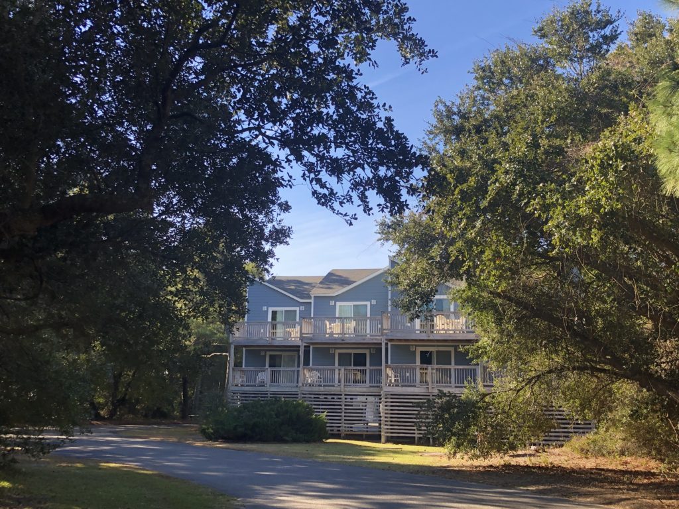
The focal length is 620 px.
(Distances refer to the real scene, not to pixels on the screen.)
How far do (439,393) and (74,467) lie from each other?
346 inches

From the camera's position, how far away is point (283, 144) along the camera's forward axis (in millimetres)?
9445

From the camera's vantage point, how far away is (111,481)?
11.8m

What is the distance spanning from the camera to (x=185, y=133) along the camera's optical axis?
9.42 metres

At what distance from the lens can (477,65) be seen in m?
18.4

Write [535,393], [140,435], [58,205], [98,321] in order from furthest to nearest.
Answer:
1. [140,435]
2. [535,393]
3. [98,321]
4. [58,205]

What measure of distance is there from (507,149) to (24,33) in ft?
30.9

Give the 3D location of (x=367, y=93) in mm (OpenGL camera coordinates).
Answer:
(439, 2503, -9641)

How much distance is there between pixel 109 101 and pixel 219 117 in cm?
164

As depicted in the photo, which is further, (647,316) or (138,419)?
(138,419)

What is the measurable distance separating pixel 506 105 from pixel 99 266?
10.9 metres

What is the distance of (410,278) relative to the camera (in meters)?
14.7

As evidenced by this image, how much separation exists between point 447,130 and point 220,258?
8492 millimetres

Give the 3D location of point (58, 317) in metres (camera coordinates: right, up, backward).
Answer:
(-4.60, -1.02, -10.12)

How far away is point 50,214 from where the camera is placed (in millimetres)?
7297

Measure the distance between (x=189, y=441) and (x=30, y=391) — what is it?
44.7ft

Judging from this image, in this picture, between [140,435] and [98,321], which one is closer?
[98,321]

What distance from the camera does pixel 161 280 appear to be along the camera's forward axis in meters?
11.1

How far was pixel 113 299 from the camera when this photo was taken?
9664 mm

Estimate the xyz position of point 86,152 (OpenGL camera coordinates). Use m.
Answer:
(-3.55, 1.43, -8.69)

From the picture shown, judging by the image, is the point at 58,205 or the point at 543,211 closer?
the point at 58,205

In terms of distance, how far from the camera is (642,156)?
8.89m

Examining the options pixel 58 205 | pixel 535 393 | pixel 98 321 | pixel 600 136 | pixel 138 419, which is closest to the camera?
pixel 58 205
